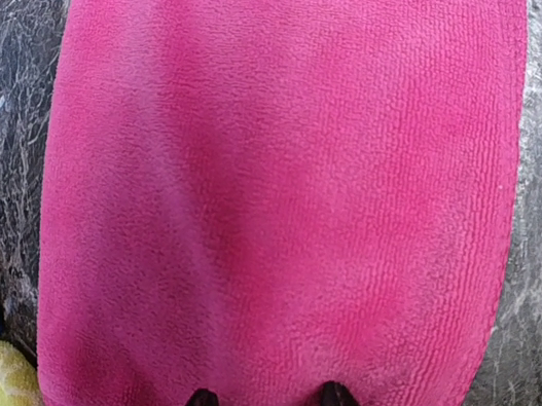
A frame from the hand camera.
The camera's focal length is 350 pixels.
Query: Camera-to-point [315, 155] range? (Unit: centimetres) Digits only.
Result: 8.8
Query: How much further from the camera does point [32, 354] appear to be than point [541, 262]? (Unit: centimetres) Digits only.
Result: 5.3
Query: How far is point [541, 262] away from point [248, 124]? (Unit: centimetres) Digits only.
Result: 9.0
Query: Work out how far point [32, 354] is from point [27, 103]. (Unit: centimetres) Digits only.
Result: 11.5
Query: Depth reading at point [27, 103]? (Unit: centimetres) Digits only.
Result: 12.2
Query: What's the camera's distance to point [248, 124]? (Unit: centimetres) Digits only.
Result: 9.2
